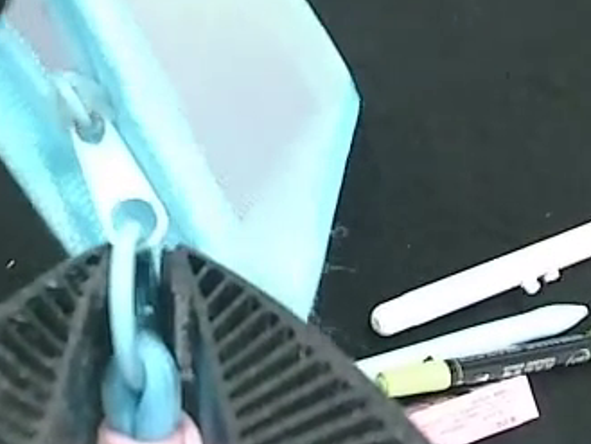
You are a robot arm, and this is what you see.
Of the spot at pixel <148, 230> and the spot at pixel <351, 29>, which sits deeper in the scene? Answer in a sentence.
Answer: The spot at pixel <351, 29> is further away.
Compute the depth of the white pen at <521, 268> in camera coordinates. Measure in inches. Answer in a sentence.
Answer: It's 12.5 inches away.
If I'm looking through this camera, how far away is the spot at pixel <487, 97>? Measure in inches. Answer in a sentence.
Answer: The spot at pixel <487, 97> sits about 13.2 inches away.
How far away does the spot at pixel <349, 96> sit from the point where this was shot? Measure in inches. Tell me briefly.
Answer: 12.0 inches.
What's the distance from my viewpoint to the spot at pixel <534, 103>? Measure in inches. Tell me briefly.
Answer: 13.5 inches from the camera.
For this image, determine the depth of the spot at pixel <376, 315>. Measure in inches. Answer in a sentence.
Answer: It's roughly 11.8 inches from the lens.
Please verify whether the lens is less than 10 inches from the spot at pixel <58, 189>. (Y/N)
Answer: Y
